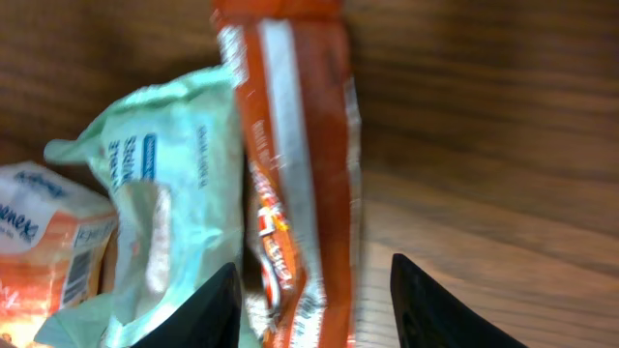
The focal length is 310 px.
Seen from the wrist camera, the orange-red snack packet @ <282, 38> sits off the gripper axis vertically, at 6.8 centimeters up.
Ignoring sideways offset, the orange-red snack packet @ <282, 38> is ahead of the fingertips along the tool axis by 4.4 centimeters.
Centering the tool tip on the orange-red snack packet @ <282, 38> calls for a sideways translation of 0.8 centimeters to the left.
